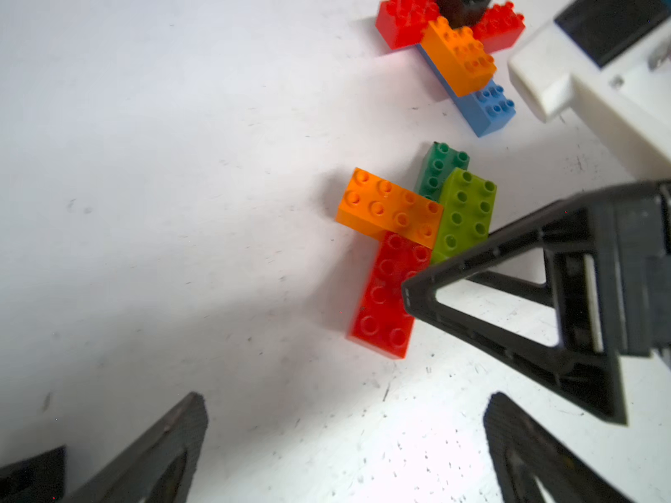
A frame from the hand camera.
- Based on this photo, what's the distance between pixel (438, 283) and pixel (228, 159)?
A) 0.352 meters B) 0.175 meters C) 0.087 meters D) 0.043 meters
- B
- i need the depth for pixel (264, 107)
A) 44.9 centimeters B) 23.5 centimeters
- B
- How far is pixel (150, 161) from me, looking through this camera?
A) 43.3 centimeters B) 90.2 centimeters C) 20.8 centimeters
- C
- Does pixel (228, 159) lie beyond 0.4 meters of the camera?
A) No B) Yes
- A
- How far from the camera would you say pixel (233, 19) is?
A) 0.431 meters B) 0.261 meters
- B
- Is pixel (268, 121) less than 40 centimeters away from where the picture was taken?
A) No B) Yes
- B
